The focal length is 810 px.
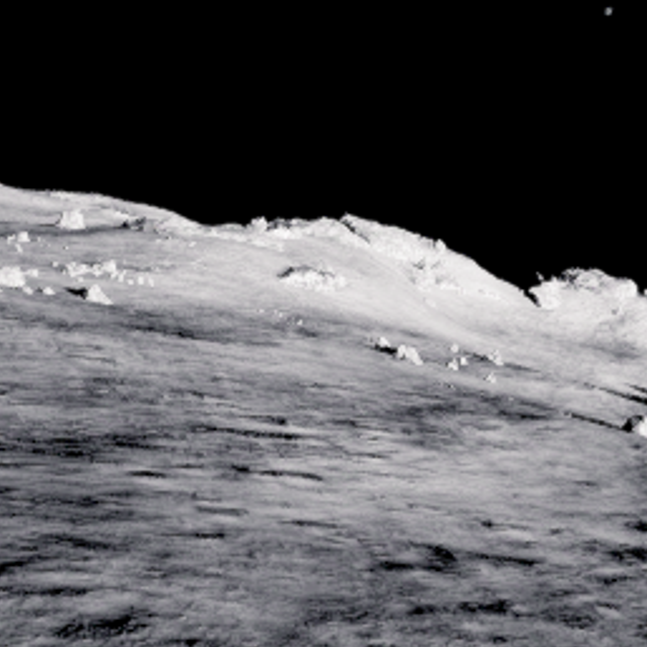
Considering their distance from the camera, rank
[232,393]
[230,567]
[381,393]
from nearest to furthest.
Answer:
[230,567] < [232,393] < [381,393]

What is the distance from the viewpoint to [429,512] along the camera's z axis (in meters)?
19.9

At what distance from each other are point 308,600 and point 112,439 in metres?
10.2

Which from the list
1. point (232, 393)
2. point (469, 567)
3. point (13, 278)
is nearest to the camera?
point (469, 567)

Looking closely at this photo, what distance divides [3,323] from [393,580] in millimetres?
29103

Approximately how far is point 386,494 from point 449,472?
5.24m

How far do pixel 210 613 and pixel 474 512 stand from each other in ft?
36.1

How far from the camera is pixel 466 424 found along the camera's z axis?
36272 mm

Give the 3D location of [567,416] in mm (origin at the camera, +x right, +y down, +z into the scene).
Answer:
(15451, 5951, 49228)

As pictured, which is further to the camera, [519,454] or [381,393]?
[381,393]

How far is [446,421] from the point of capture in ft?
117

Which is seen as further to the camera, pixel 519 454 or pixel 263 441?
pixel 519 454

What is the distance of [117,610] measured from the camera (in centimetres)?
1083

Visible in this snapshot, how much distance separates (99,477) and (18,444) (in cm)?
267

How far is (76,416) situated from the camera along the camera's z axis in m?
23.0

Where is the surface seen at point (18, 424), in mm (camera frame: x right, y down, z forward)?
(-7424, 2533, 20968)

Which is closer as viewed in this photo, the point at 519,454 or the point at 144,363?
the point at 519,454

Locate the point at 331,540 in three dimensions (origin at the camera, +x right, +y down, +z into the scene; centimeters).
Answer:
(23, 429, 1601)

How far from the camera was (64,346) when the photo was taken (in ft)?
115

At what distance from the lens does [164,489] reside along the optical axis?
17337mm

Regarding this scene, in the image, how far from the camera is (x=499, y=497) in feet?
77.4

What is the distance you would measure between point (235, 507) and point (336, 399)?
18.4m

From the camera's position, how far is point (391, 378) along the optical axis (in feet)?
160
